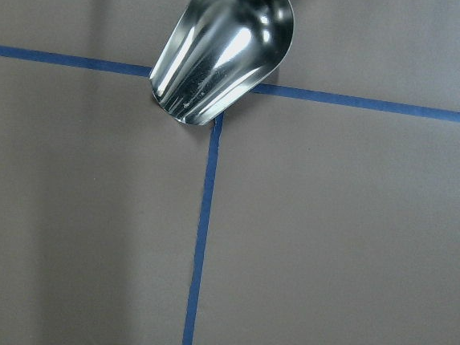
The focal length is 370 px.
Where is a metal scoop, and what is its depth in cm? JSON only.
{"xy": [230, 38], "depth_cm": 34.6}
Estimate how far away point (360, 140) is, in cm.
37.9
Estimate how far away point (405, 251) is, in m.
0.386
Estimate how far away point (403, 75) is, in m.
0.380
